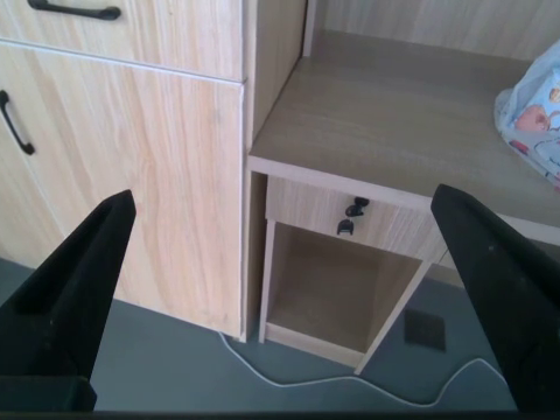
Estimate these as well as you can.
1. How far back from the lens is pixel (141,151), in mm? Tell me briefly.
Maybe 608 mm.
2. How far back from the lens is the cabinet doors @ (47,140), in mm? Tell me briefly.
Maybe 649 mm.
3. How far back from the lens is pixel (226,103), in mm? Tell me briefly.
Maybe 505 mm.
4. How far back from the lens is pixel (75,114), in mm? Tell me briefly.
Maybe 587 mm.
5. How far back from the lens is pixel (281,65), in mm? Tell me briefly.
Maybe 632 mm.
6. How far back from the lens is pixel (102,90), in mm? Tell me briefly.
Maybe 540 mm.
7. How much is the distance from pixel (102,90) to pixel (75,114), in mm? Tell me briefly.
They're about 86 mm apart.
8. Give the depth of pixel (236,201) relative to the camera. Report lengths in mm. Tell me briefly.
Looks like 637 mm.
